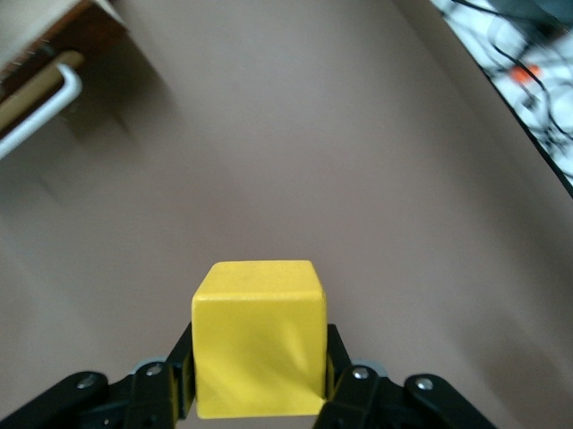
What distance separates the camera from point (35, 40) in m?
0.36

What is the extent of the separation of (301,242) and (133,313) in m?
0.31

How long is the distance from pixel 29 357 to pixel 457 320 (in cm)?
72.7

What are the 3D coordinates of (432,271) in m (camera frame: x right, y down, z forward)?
(0.224, 0.086, 0.536)

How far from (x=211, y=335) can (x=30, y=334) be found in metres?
0.66

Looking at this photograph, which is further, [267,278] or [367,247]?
[367,247]

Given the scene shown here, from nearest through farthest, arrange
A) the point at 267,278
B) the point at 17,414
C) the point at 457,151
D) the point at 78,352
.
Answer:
the point at 17,414, the point at 267,278, the point at 457,151, the point at 78,352

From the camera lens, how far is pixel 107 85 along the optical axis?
555 mm

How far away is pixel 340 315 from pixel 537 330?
30.3 centimetres

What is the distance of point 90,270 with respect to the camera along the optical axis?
1.910ft

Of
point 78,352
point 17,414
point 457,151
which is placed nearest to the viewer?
point 17,414

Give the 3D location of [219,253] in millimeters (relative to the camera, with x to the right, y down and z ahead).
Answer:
(-112, 61, 562)

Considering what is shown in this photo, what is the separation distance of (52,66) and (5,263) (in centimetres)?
38.6

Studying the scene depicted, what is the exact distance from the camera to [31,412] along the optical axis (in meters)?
0.10

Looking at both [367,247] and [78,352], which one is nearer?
[367,247]

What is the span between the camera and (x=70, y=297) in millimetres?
589

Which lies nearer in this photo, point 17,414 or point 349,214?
point 17,414

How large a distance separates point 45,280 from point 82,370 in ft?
0.56

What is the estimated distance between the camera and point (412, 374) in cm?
55.1

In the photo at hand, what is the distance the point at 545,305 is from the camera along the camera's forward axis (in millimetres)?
526

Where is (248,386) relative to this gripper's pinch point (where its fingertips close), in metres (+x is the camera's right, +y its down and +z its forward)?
(-0.004, 0.004, -0.035)

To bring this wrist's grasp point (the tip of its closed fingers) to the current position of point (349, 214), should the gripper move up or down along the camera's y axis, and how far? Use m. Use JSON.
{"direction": "up", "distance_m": 0.063}

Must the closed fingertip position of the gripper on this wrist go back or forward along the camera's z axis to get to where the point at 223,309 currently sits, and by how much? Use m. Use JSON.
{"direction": "back", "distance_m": 0.037}

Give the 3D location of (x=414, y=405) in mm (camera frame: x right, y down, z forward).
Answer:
(37, 56, 101)

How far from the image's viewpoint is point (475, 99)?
20.14 inches

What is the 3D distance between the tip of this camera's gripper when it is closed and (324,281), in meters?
0.40

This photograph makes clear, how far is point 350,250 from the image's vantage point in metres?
0.54
